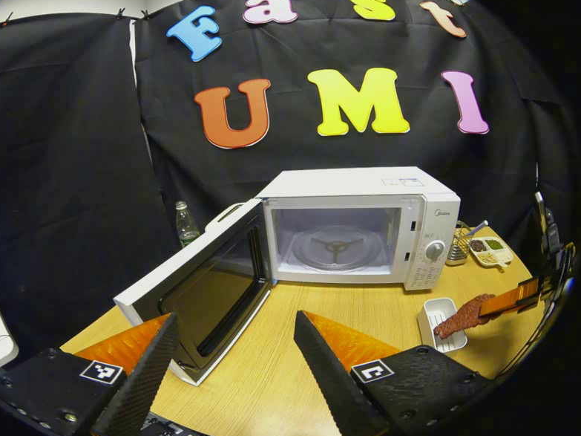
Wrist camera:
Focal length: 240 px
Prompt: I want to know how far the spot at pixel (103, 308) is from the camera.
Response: The camera sees the spot at pixel (103, 308) at a depth of 67.3cm.

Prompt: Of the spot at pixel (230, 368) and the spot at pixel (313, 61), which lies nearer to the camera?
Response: The spot at pixel (230, 368) and the spot at pixel (313, 61) differ in depth, and the closer of them is the spot at pixel (230, 368).

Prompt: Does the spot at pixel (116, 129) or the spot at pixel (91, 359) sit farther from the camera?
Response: From the camera's viewpoint, the farther of the spot at pixel (116, 129) and the spot at pixel (91, 359) is the spot at pixel (116, 129).

